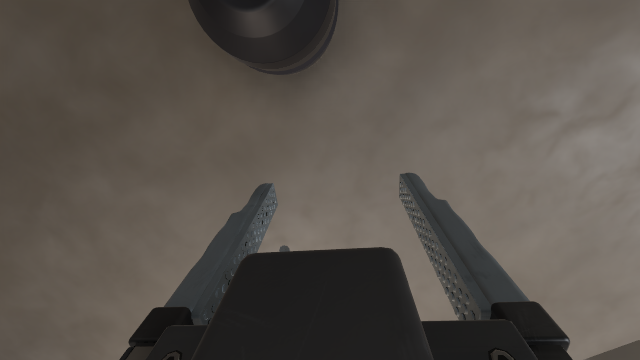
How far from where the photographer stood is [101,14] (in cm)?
18.4

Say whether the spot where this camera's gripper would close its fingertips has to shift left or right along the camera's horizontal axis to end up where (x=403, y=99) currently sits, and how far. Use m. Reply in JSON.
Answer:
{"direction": "right", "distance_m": 0.054}

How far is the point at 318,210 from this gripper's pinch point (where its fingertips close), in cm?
7.1

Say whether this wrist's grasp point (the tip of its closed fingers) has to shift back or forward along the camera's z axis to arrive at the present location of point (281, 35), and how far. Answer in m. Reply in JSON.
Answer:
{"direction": "back", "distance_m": 0.059}

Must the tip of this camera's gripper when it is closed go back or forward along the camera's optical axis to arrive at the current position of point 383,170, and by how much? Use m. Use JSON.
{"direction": "forward", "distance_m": 0.051}

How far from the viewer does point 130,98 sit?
204 millimetres

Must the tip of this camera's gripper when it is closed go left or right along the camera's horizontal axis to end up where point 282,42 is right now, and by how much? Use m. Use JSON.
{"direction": "left", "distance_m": 0.027}

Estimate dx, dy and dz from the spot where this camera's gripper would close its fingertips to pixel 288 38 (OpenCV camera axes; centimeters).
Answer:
(-2.5, -6.9, -5.6)

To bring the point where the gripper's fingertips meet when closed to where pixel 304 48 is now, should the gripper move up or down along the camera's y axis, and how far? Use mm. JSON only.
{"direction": "up", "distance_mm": 69}

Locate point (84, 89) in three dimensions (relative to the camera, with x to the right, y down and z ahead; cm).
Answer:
(-18.7, -7.2, 20.3)

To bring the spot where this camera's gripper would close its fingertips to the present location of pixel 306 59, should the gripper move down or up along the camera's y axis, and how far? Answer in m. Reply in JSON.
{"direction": "up", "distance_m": 0.075}

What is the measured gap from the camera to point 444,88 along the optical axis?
0.639 feet

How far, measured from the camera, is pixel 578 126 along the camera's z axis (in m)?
0.202

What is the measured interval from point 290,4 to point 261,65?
3.5cm

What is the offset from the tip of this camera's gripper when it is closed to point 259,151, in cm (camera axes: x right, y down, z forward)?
(-6.2, -3.1, 4.8)

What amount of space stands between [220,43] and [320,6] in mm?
49

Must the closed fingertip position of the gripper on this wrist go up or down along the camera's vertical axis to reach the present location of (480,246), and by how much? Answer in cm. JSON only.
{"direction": "down", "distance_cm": 1.8}

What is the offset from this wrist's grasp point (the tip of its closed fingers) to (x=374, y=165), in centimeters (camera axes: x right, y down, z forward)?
(3.6, -1.9, 5.0)

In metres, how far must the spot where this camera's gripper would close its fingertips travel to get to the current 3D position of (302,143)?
0.064

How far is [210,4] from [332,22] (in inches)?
2.60
